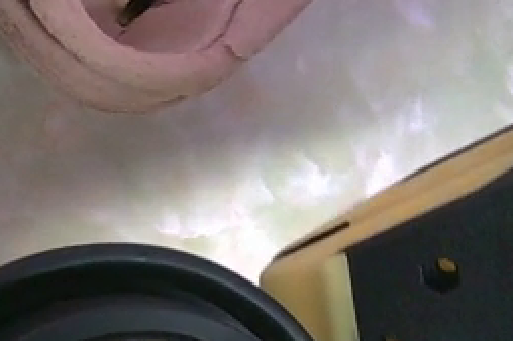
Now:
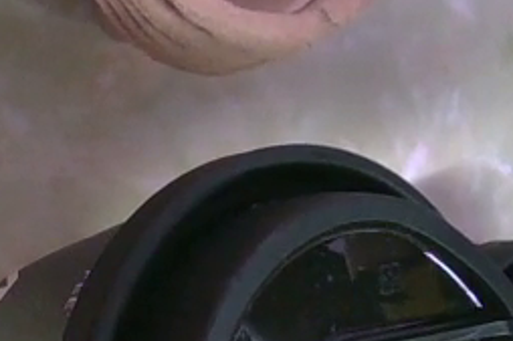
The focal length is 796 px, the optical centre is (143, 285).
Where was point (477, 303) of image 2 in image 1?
moved
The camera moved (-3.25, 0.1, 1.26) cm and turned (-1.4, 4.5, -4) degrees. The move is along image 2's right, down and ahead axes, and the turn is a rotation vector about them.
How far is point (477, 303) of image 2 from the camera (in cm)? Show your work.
In image 1: it moved, so can't triangulate
Estimated depth ≈ 12.9 cm
